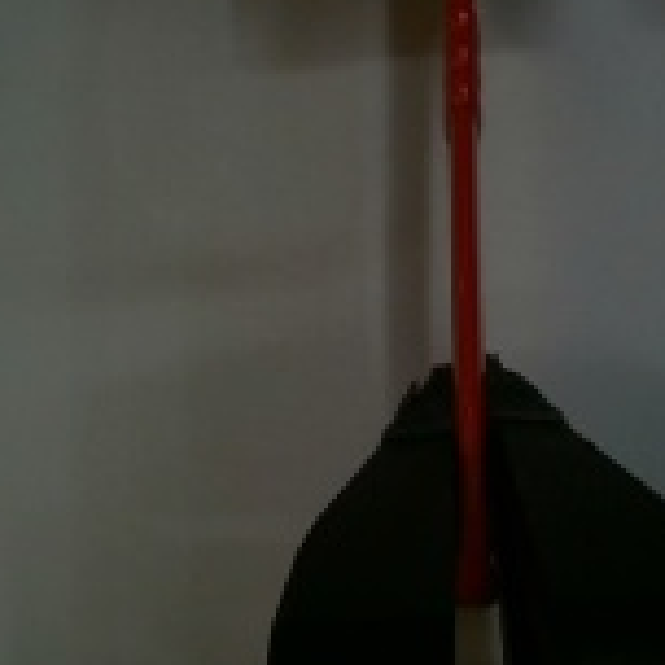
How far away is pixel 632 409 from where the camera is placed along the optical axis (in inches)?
5.51

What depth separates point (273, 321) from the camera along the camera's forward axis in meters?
0.162

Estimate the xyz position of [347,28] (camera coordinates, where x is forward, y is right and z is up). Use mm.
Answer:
(162, 4, 53)

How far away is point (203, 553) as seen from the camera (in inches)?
6.37

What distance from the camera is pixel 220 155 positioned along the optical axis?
0.551ft

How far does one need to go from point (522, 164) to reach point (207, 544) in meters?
0.097

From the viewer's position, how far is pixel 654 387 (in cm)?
13.9

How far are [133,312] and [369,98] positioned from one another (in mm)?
68

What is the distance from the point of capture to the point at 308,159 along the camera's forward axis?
162 millimetres

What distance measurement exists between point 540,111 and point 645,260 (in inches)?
1.33

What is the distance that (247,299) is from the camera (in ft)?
0.537

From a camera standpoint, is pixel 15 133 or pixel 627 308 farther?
pixel 15 133

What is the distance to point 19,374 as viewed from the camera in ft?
0.581

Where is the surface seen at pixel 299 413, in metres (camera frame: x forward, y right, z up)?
(0.159, -0.007, -0.014)

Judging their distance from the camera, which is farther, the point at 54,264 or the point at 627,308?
the point at 54,264

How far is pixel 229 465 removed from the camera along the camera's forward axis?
6.37 inches

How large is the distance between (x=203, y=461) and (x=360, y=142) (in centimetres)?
6.6

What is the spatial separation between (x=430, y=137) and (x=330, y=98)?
0.025m

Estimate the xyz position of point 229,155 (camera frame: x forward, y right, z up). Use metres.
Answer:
(0.168, -0.024, 0.031)

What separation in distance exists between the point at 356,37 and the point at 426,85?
1.9 cm
